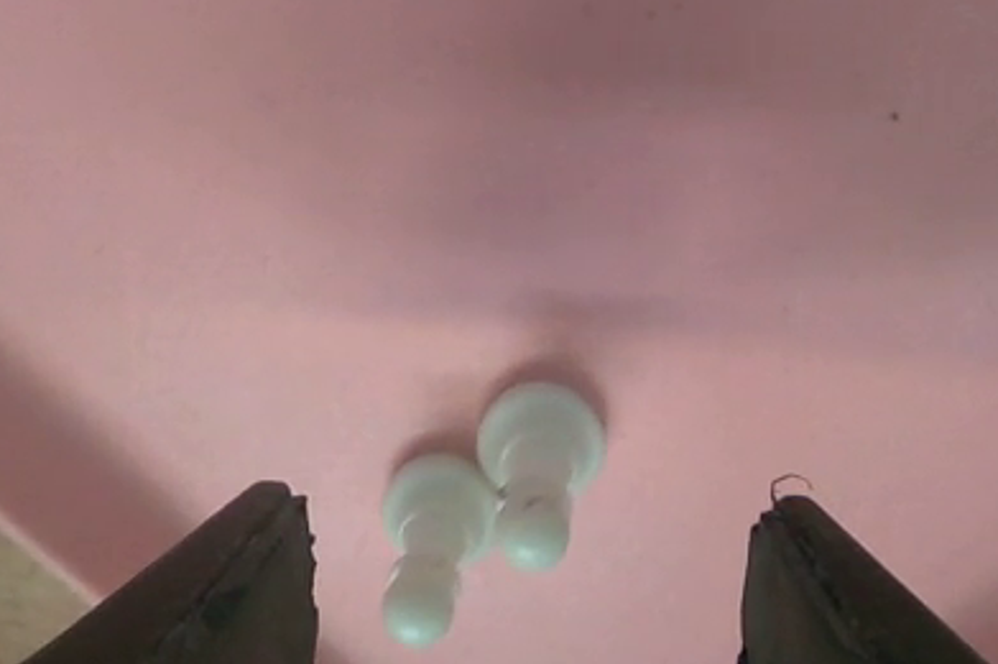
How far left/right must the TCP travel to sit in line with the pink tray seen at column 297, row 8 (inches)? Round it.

1 in left.

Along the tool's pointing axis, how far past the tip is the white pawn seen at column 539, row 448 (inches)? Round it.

1 in.

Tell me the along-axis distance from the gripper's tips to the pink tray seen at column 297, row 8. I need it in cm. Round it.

4 cm.

